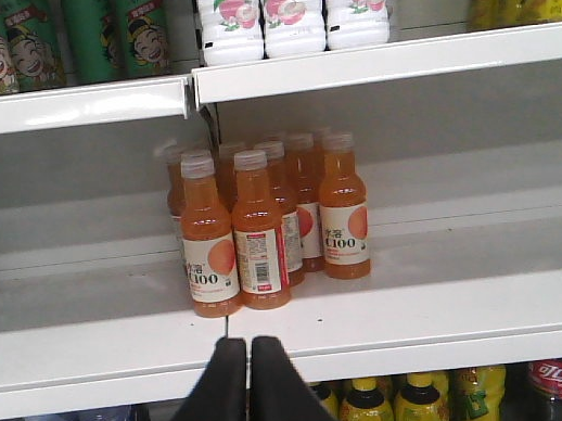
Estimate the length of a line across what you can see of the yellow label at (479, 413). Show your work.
Real size ~ 5.6 cm
Edges: (458, 413), (499, 413)
Apparent size = 499 - 458 = 41 px
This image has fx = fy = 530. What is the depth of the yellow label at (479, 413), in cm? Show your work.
Depth = focal length * real size / apparent size = 530 * 5.6 / 41 = 72.4 cm
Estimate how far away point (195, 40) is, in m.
0.804
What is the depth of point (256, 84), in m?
0.468
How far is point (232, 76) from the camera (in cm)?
46.6
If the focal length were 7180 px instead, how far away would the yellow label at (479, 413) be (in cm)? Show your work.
Depth = focal length * real size / apparent size = 7180 * 5.6 / 41 = 980.7 cm
